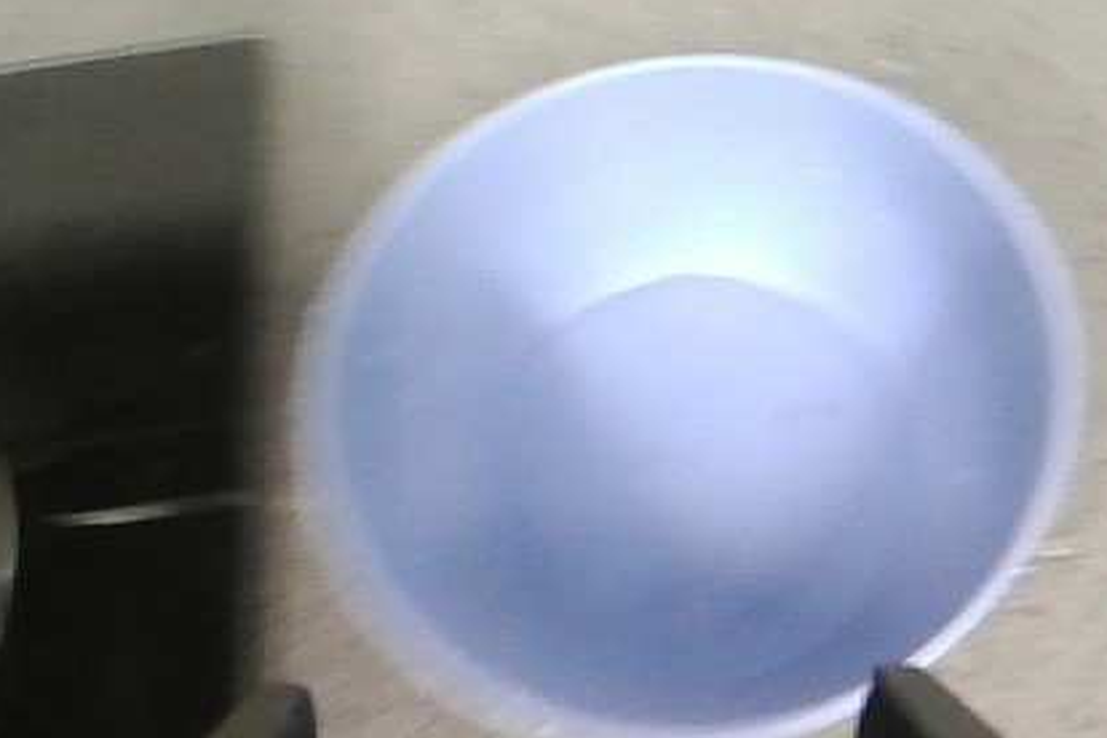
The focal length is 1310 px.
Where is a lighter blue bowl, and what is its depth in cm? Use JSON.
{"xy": [688, 375], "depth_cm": 32.4}
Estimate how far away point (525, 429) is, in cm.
32.1
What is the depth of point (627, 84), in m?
0.291
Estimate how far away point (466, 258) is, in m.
0.298
